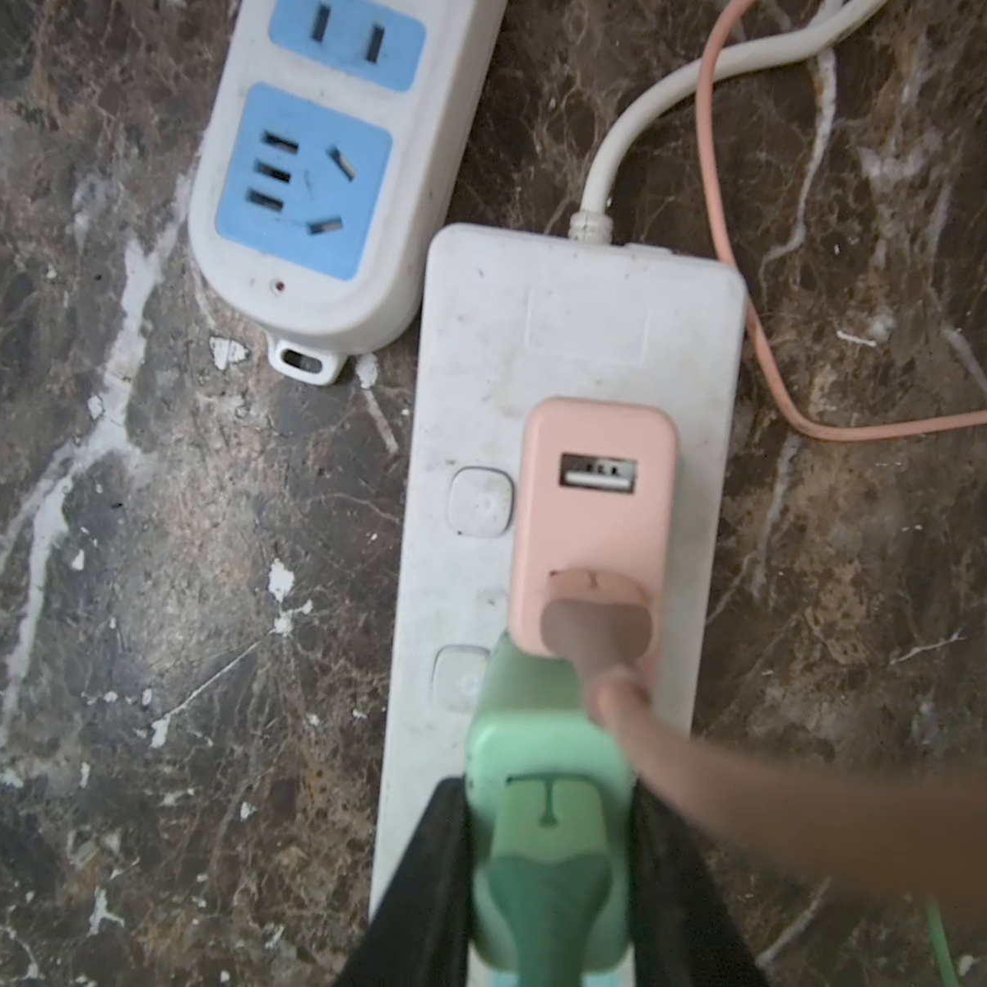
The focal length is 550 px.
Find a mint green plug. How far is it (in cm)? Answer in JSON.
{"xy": [548, 776], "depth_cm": 7.6}
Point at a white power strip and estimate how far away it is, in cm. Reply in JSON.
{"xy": [553, 317], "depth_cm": 13.0}
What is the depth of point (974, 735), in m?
0.18
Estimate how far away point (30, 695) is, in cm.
16.3
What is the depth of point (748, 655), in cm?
17.2
